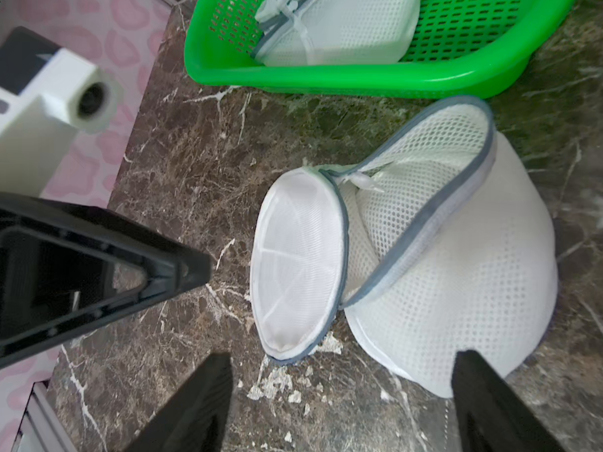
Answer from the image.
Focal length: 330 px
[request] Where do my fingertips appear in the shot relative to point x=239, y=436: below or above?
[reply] above
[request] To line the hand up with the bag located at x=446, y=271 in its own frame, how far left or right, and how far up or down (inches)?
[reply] 2.3 in right, then 1.4 in down
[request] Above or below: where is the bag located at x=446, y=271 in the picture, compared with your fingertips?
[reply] above
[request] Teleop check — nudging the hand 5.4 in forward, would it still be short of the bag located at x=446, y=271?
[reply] no
